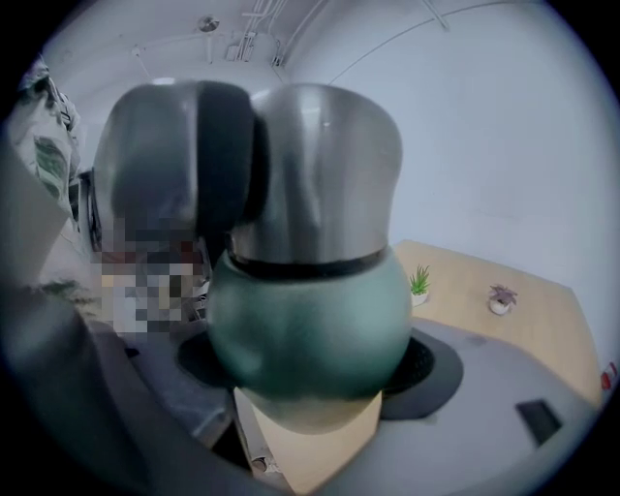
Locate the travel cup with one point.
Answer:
(311, 319)

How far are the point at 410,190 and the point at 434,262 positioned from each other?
48.4 centimetres

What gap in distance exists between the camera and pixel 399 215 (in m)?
0.908

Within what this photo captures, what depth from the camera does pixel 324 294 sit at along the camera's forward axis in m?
0.081

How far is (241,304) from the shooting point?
8.3 cm

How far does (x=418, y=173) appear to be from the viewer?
2.325 feet

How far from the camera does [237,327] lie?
3.19 inches

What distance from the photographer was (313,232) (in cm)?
8.4

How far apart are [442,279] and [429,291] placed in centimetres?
10.9

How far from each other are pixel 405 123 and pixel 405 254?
80.2 centimetres

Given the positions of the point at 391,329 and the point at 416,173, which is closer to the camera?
the point at 391,329

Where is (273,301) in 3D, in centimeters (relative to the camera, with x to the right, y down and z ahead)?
(-2.1, 3.3, 8.0)

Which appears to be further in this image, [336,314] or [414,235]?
[414,235]

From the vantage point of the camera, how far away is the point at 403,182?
2.666 feet

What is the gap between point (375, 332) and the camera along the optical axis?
0.081 metres

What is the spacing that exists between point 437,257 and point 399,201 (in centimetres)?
45.0

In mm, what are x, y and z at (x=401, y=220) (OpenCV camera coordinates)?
(628, -173, 907)
